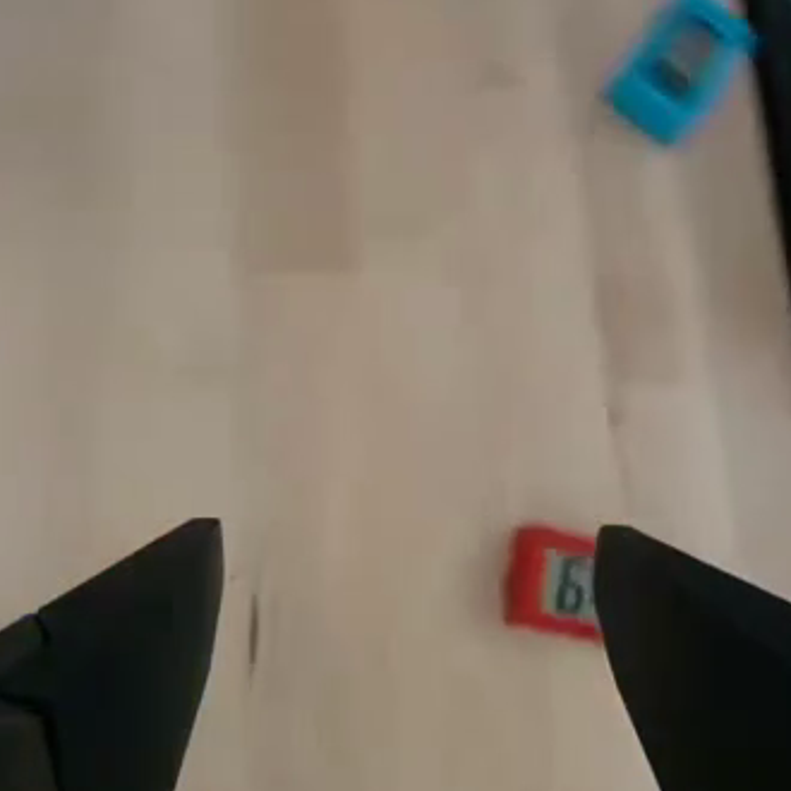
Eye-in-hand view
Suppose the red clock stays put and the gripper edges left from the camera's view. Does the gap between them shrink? No.
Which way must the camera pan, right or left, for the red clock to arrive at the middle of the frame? Right.
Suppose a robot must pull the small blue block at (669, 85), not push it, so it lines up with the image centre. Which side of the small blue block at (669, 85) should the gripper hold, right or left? Left.
